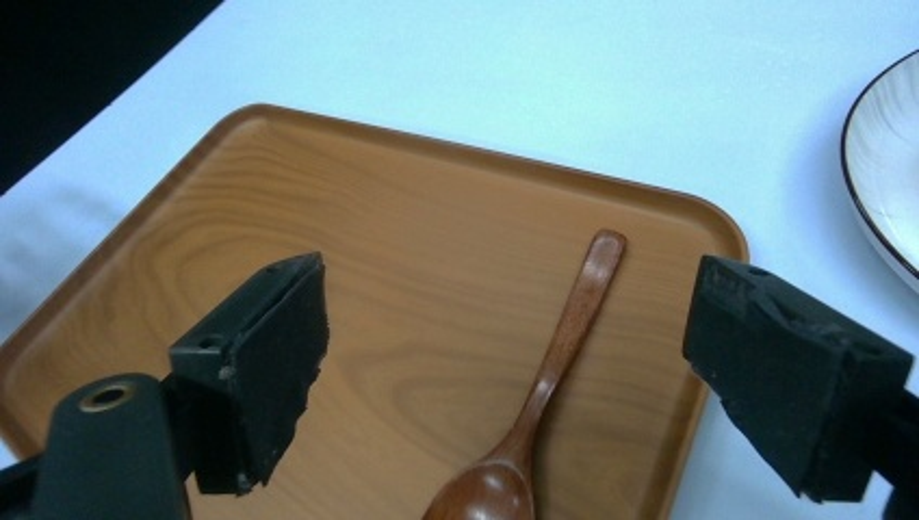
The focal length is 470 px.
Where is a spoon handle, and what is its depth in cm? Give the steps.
Position in the image: (607, 245)
Edges: (511, 455), (616, 231)
Size in pixels = √((616 − 511)² + (455 − 231)²) = 247 px
Physical size ≈ 11.7 cm
Depth = focal length × physical size ÷ size in pixels = 470 × 11.7 ÷ 247 = 22.3 cm
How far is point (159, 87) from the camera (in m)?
0.470
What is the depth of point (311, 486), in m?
0.209
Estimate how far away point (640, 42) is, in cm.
31.2
